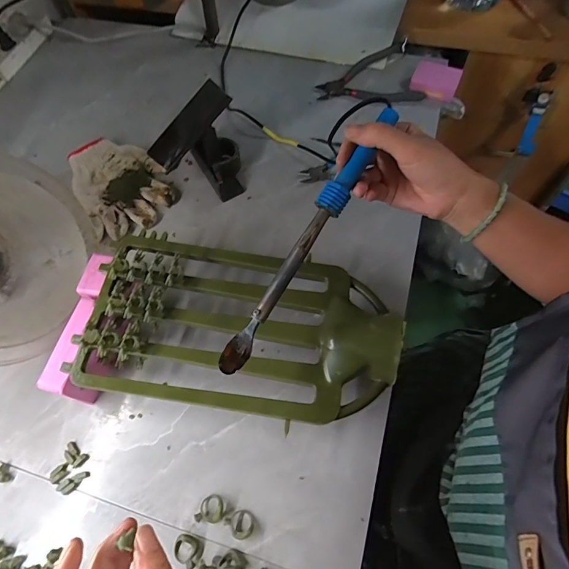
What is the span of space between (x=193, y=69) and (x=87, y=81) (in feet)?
0.711

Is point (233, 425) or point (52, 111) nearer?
point (233, 425)

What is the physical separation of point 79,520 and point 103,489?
0.035 meters

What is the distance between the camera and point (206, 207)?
0.591 metres

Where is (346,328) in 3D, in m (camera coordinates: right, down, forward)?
(0.066, 0.047, 0.414)

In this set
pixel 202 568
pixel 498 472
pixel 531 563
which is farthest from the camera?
pixel 202 568

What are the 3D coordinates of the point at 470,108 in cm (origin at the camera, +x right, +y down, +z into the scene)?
(38.1, -36.1, 79.7)

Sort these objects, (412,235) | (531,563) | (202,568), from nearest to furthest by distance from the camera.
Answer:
(531,563) → (202,568) → (412,235)

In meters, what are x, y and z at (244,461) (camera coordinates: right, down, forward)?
(-0.044, 0.192, 0.422)

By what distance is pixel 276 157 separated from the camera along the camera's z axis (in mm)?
628

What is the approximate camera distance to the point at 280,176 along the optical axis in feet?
1.993

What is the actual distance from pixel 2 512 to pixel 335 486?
355mm

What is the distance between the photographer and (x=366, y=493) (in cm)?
40.0

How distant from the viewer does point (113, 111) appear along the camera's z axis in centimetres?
75.3

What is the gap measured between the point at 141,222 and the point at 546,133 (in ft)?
2.628

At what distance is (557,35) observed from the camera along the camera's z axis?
2.230 ft

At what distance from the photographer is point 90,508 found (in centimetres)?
41.3

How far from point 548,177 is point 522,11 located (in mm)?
352

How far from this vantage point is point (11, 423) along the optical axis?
45.6 centimetres

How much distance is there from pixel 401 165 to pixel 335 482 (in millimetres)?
325

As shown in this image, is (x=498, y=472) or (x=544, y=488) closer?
(x=544, y=488)

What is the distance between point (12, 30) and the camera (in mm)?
807

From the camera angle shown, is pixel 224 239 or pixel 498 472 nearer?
pixel 498 472
